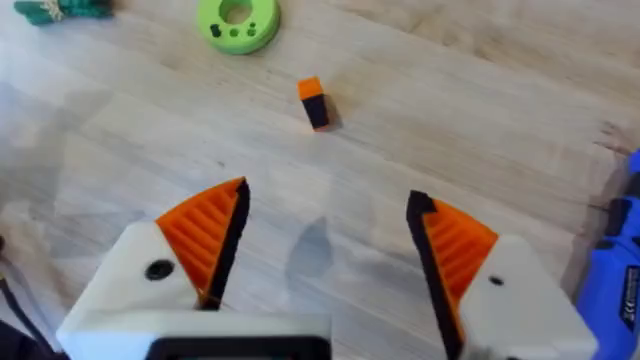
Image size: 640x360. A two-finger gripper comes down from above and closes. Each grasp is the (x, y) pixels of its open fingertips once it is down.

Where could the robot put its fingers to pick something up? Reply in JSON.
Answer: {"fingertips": [[290, 105], [334, 92]]}

